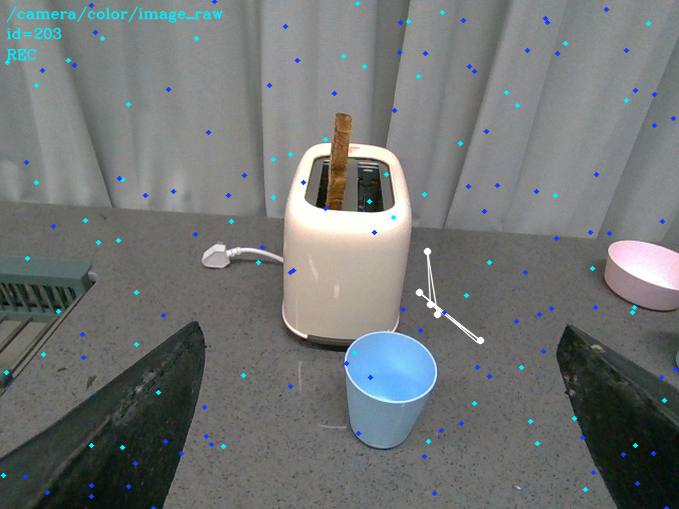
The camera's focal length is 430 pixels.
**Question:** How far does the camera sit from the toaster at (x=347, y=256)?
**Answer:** ~40.9 centimeters

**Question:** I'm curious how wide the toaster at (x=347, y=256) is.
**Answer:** ~12.4 centimeters

